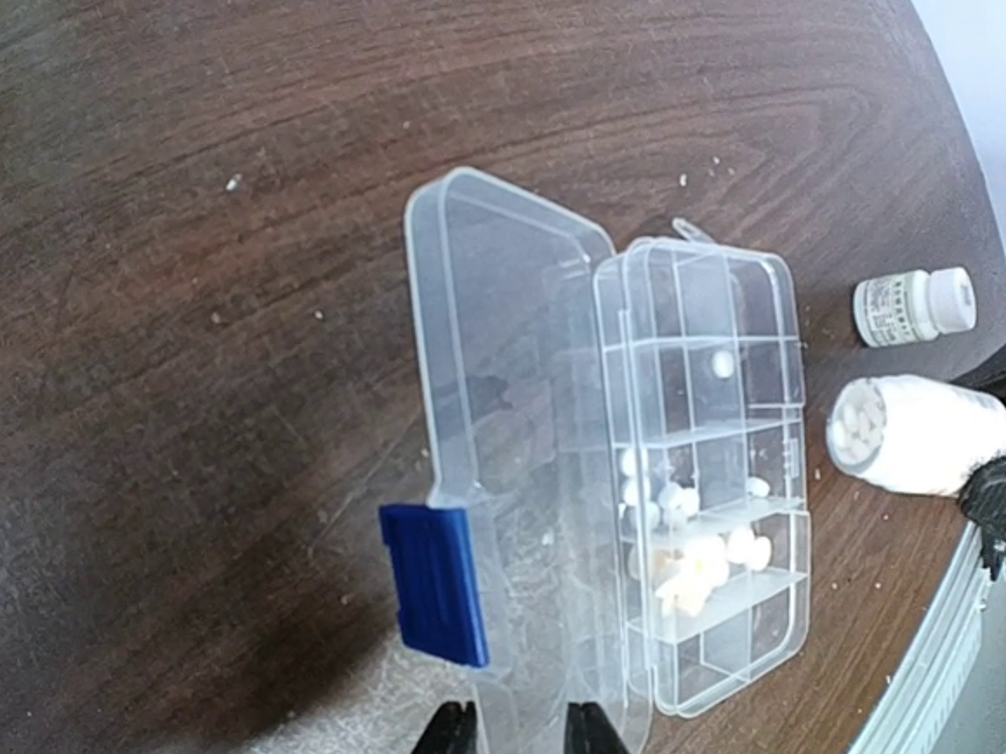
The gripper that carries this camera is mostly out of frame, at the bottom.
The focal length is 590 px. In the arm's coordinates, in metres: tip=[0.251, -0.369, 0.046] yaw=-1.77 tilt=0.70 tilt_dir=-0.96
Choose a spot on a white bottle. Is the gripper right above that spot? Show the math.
White bottle: pixel (914, 304)
Going straight down, the gripper lands at: (438, 665)
Gap right in the picture: about 0.183 m
Gap up in the picture: about 0.108 m
Picture right, in the arm's axes = (cos(yaw), sin(yaw)) = (cos(-1.77), sin(-1.77)) = (-0.198, -0.980)
Picture up, in the arm's axes = (-sin(yaw), cos(yaw)) = (0.980, -0.198)
Move = gap right * picture right + gap up * picture up = 0.183 * (-0.198, -0.980) + 0.108 * (0.980, -0.198) = (0.070, -0.201) m
New position = tip + move = (0.251, -0.369) + (0.070, -0.201) = (0.321, -0.570) m
Distance to move = sqrt(0.070^2 + (-0.201)^2) = 0.213 m
Lined up (within 0.02 m)? 0.213 >= 0.02, so no
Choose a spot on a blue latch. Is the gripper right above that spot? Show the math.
Blue latch: pixel (428, 539)
Going straight down, the gripper lands at: (438, 665)
Gap right in the picture: about -0.017 m
Gap up in the picture: about 0.035 m
Picture right, in the arm's axes = (cos(yaw), sin(yaw)) = (cos(-1.77), sin(-1.77)) = (-0.198, -0.980)
Picture up, in the arm's axes = (-sin(yaw), cos(yaw)) = (0.980, -0.198)
Move = gap right * picture right + gap up * picture up = -0.017 * (-0.198, -0.980) + 0.035 * (0.980, -0.198) = (0.038, 0.010) m
New position = tip + move = (0.251, -0.369) + (0.038, 0.010) = (0.289, -0.359) m
Distance to move = sqrt(0.038^2 + 0.010^2) = 0.039 m
Lined up (within 0.02 m)? 0.039 >= 0.02, so no
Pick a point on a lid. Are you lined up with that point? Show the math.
Lid: pixel (949, 285)
Going straight down, the gripper lands at: (438, 665)
Gap right in the picture: about 0.185 m
Gap up in the picture: about 0.114 m
Picture right, in the arm's axes = (cos(yaw), sin(yaw)) = (cos(-1.77), sin(-1.77)) = (-0.198, -0.980)
Picture up, in the arm's axes = (-sin(yaw), cos(yaw)) = (0.980, -0.198)
Move = gap right * picture right + gap up * picture up = 0.185 * (-0.198, -0.980) + 0.114 * (0.980, -0.198) = (0.075, -0.204) m
New position = tip + move = (0.251, -0.369) + (0.075, -0.204) = (0.326, -0.573) m
Distance to move = sqrt(0.075^2 + (-0.204)^2) = 0.217 m
Lined up (within 0.02 m)? 0.217 >= 0.02, so no
